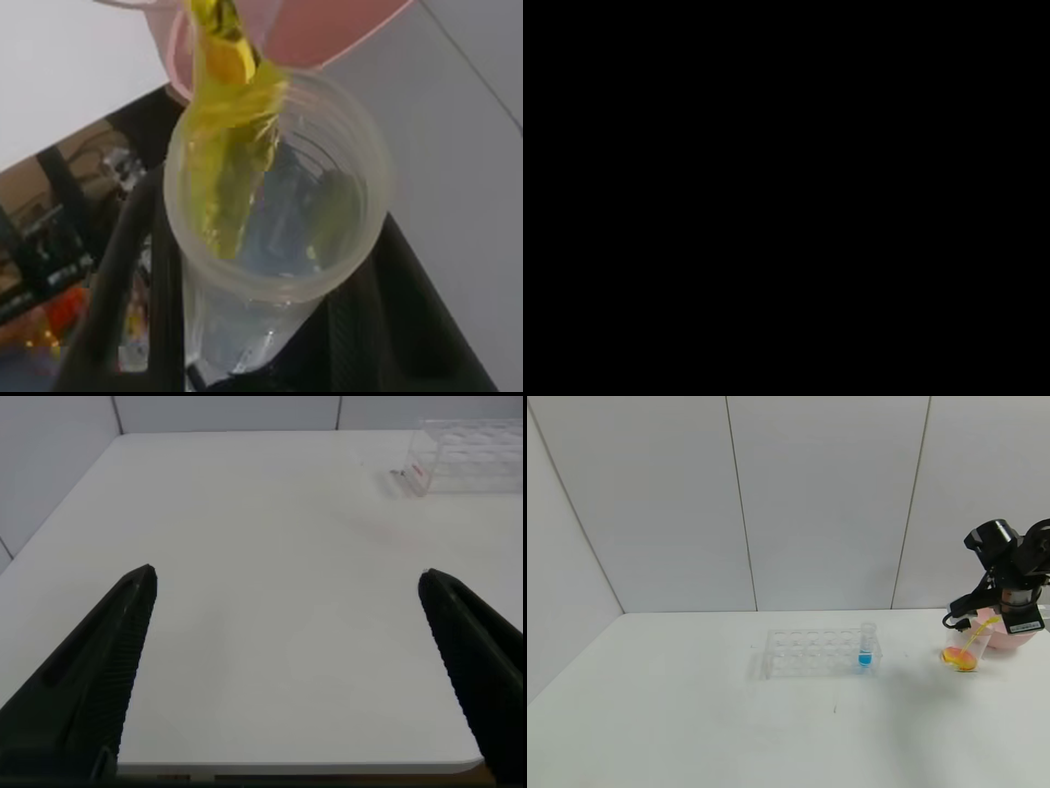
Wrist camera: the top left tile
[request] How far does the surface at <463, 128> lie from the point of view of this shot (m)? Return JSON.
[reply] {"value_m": 0.452}
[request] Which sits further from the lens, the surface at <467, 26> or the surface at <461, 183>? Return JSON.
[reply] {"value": "surface at <461, 183>"}
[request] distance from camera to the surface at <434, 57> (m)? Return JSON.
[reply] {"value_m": 0.448}
